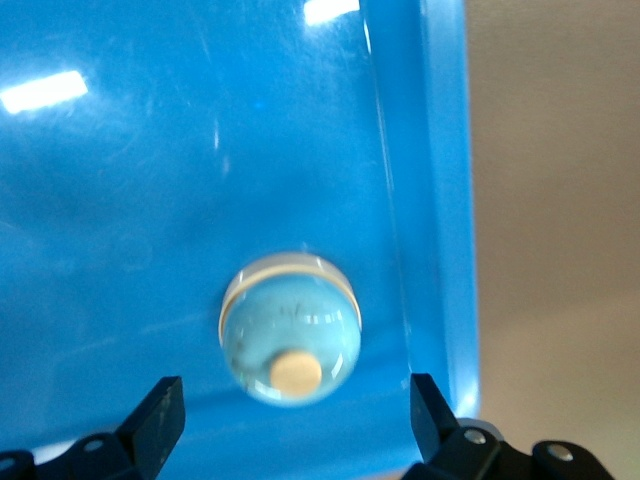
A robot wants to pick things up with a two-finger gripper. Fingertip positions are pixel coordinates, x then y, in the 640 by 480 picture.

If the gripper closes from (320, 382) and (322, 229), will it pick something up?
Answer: Yes

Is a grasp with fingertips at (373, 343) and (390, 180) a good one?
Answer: No

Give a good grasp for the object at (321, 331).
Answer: [[211, 349], [373, 302]]

